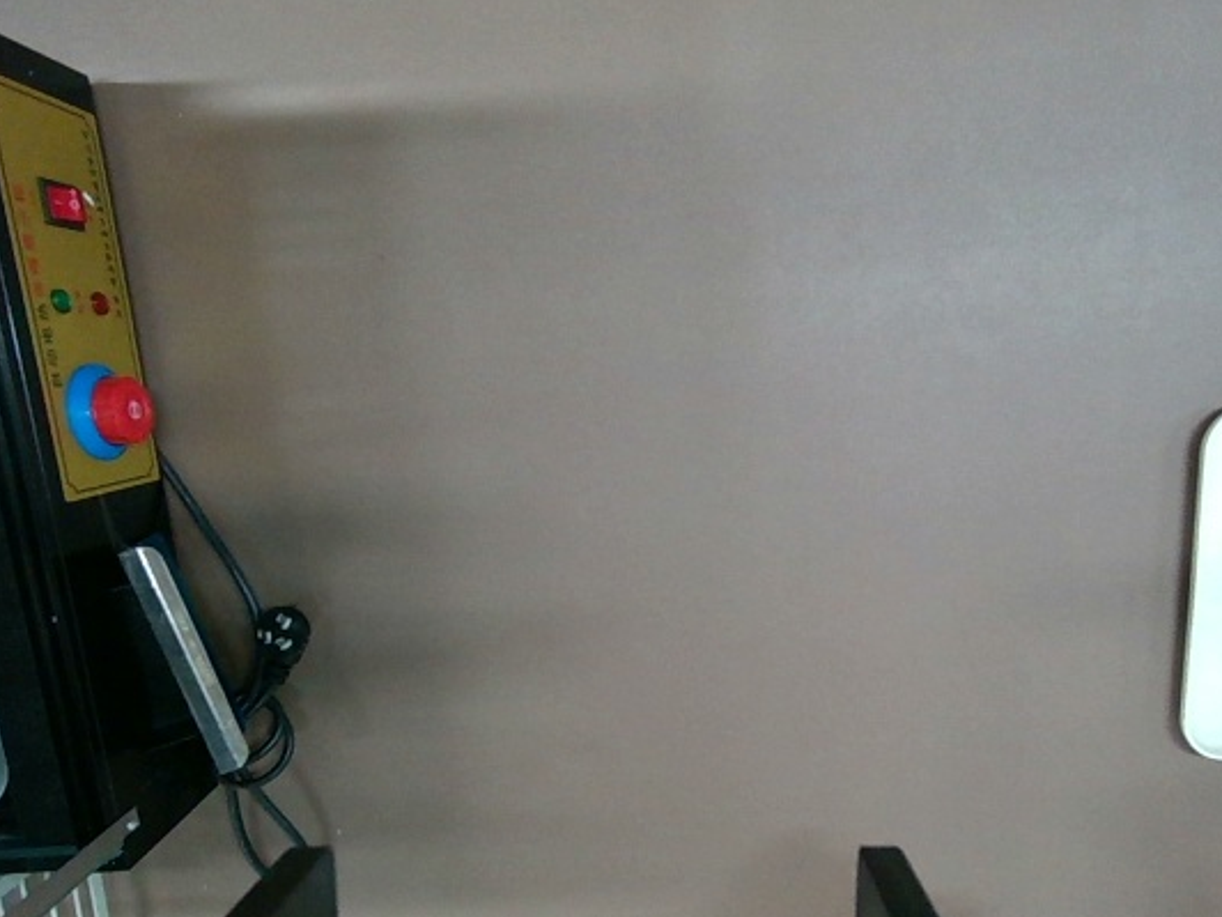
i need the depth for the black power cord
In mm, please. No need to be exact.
595 mm
